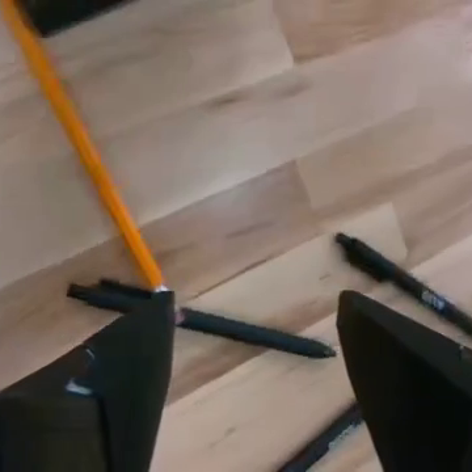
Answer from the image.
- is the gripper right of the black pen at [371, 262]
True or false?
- false
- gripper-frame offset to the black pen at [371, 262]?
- 7.1 centimeters to the right / 3.8 centimeters down / 12.4 centimeters forward
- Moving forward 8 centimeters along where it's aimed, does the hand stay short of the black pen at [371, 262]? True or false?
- true
